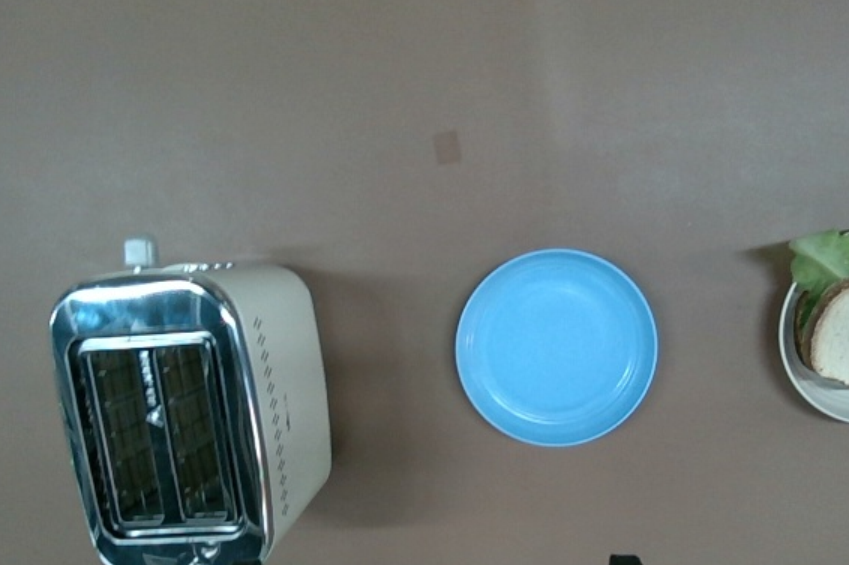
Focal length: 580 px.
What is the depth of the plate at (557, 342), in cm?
57.7
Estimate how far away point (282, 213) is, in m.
0.590
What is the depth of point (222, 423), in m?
0.442
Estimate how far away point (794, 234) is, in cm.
57.0
